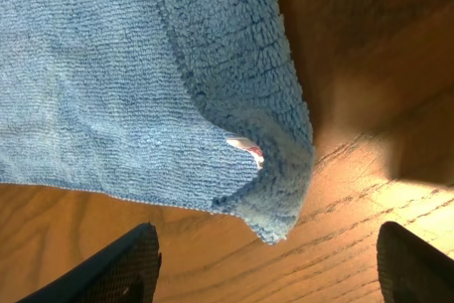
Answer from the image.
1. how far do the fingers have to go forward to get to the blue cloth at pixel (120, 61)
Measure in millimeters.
Approx. 61 mm.
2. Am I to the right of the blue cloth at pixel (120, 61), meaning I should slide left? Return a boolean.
True
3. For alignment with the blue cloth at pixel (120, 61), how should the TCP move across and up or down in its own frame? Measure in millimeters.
Left: 60 mm, up: 42 mm.
